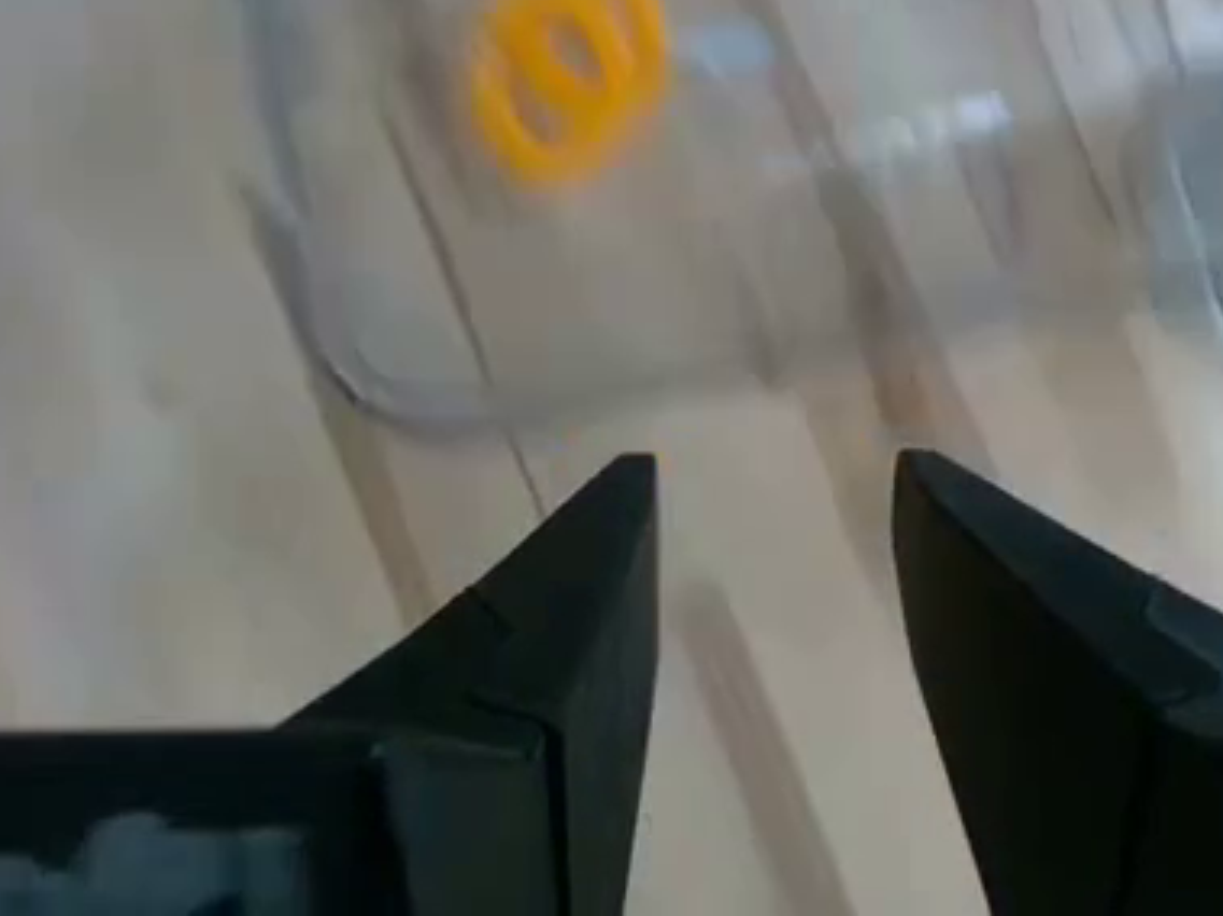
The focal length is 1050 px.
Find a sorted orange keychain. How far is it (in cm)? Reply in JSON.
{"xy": [569, 66], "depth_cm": 30.5}
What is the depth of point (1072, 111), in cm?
38.0
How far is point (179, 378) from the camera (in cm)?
27.1
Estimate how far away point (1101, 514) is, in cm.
36.4
